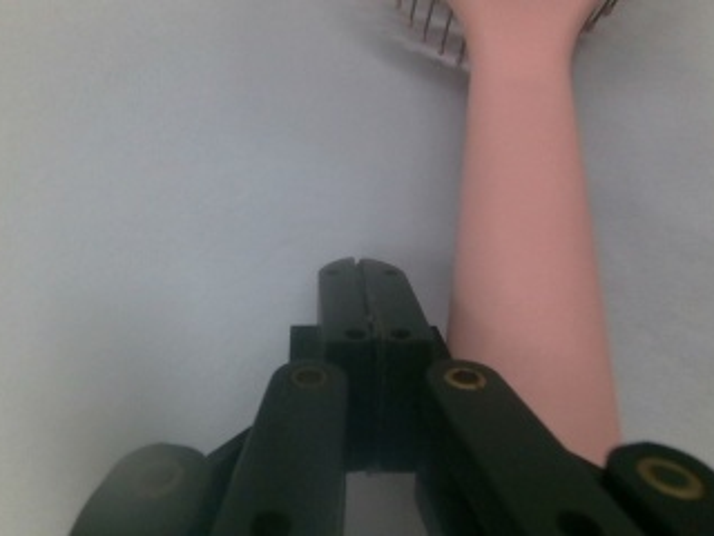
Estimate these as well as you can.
Is the brush handle at pixel 527,224 less than 14 centimeters out from the lens? yes
How far back from the lens is point 632,184? I'd say 11.8 centimeters.
How far into the scene is point 52,190, counting from the camera? The depth is 12.7 centimeters.
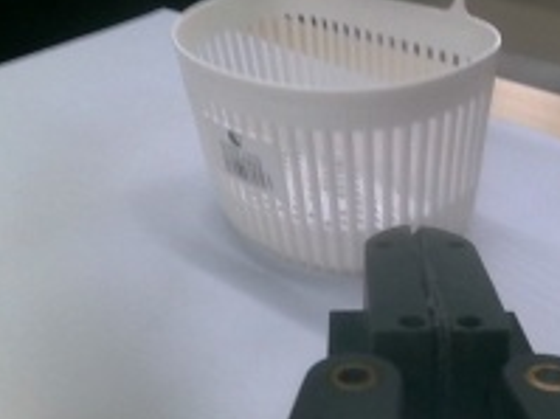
Is the basket at pixel 336,142 less than 10 centimeters out from the lens? no
How far back from the lens is point 40,7? I'd say 142.4 centimeters.
How far into the scene is point 260,71, counting from the camera? The depth is 37.1 centimeters.
